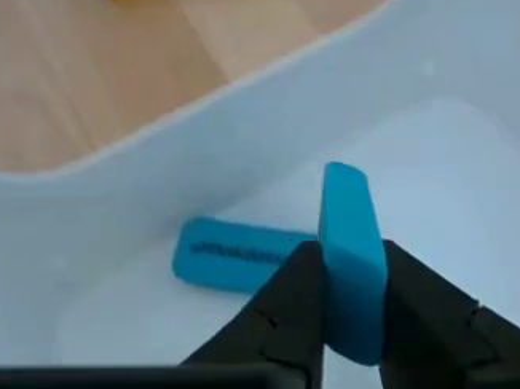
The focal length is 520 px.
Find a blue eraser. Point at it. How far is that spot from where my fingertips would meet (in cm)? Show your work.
Where the fingertips would meet: pixel (344, 261), depth ≈ 10.9 cm
Blue eraser: pixel (230, 252), depth ≈ 16.9 cm
Forward = object depth - fingertip depth = 16.9 - 10.9 = 6.0 cm
Right of the fingertips ≈ -3.1 cm
Down from the fingertips ≈ 0.7 cm
Distance = √(forward² + right² + down²) = √(6.0² + (-3.1)² + 0.7²) = 6.8 cm
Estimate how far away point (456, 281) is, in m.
0.17
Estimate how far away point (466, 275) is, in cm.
16.8
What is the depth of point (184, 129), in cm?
14.8
